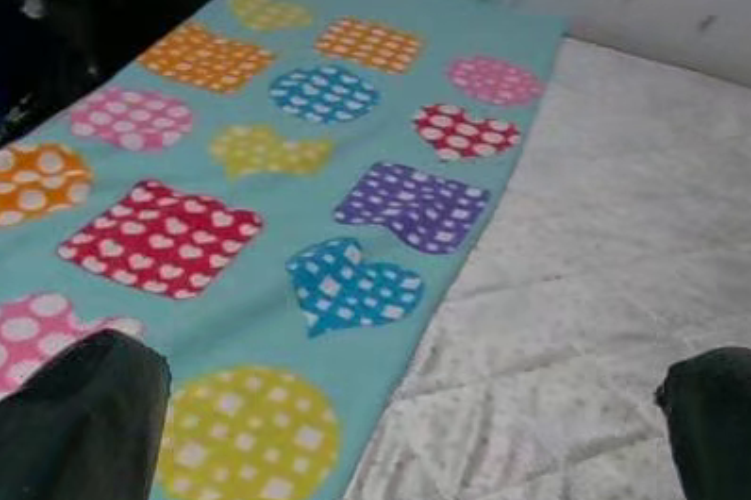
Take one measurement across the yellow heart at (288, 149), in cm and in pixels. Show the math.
Actual span: about 13.0 cm
Edge pixels: (212, 151), (331, 148)
Span in the image = sqrt((331 - 212)^2 + (151 - 148)^2) = 119 px
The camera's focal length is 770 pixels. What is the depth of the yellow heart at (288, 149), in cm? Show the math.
Distance = focal length * actual span / span in the image = 770 * 13.0 / 119 = 84.1 cm
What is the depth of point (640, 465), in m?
0.594
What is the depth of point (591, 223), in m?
0.832
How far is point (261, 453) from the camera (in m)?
0.547
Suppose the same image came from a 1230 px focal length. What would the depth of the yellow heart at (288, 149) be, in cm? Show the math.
Distance = focal length * actual span / span in the image = 1230 * 13.0 / 119 = 134.4 cm
